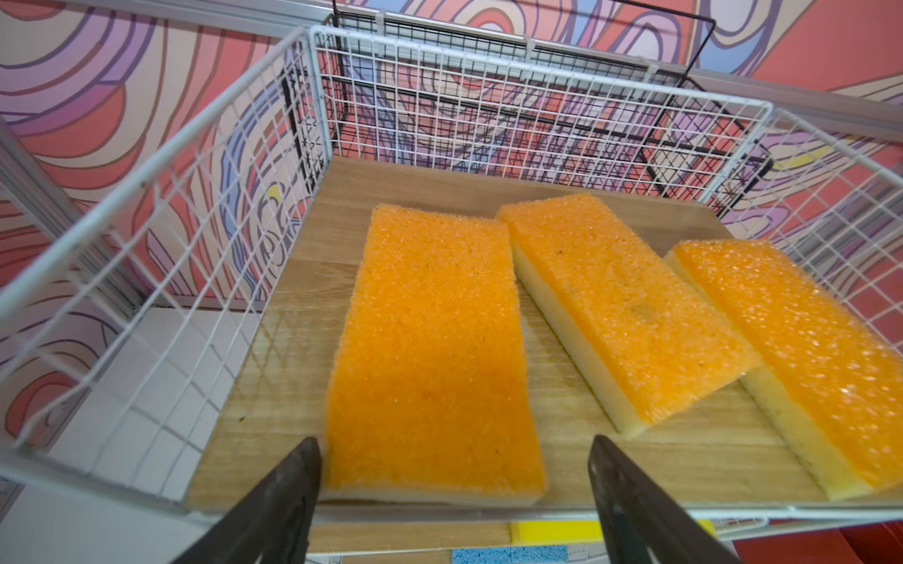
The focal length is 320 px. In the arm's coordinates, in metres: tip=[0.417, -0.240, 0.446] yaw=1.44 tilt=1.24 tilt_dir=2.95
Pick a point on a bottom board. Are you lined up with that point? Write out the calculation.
Bottom board: at (716, 455)
Going straight down, the gripper lands at: (452, 459)
Error right in the picture ≈ 0.110 m
Error up in the picture ≈ 0.009 m
Picture right, in the arm's axes = (cos(yaw), sin(yaw)) = (cos(1.44), sin(1.44)) = (0.130, 0.991)
Picture up, in the arm's axes = (-sin(yaw), cos(yaw)) = (-0.991, 0.130)
Move = error right * picture right + error up * picture up = 0.110 * (0.130, 0.991) + 0.009 * (-0.991, 0.130) = (0.005, 0.110) m
Goal = tip + move = (0.417, -0.240) + (0.005, 0.110) = (0.422, -0.130) m
Length of the move = sqrt(0.005^2 + 0.110^2) = 0.110 m
Lined up (within 0.02 m)? 0.110 >= 0.02, so no
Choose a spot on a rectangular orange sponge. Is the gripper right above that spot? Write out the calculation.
Rectangular orange sponge: at (431, 429)
Going straight down, the gripper lands at: (452, 459)
Error right in the picture ≈ -0.007 m
Error up in the picture ≈ 0.006 m
Picture right, in the arm's axes = (cos(yaw), sin(yaw)) = (cos(1.44), sin(1.44)) = (0.130, 0.991)
Picture up, in the arm's axes = (-sin(yaw), cos(yaw)) = (-0.991, 0.130)
Move = error right * picture right + error up * picture up = -0.007 * (0.130, 0.991) + 0.006 * (-0.991, 0.130) = (-0.007, -0.006) m
Goal = tip + move = (0.417, -0.240) + (-0.007, -0.006) = (0.410, -0.246) m
Length of the move = sqrt((-0.007)^2 + (-0.006)^2) = 0.009 m
Lined up (within 0.02 m)? 0.009 < 0.02, so yes
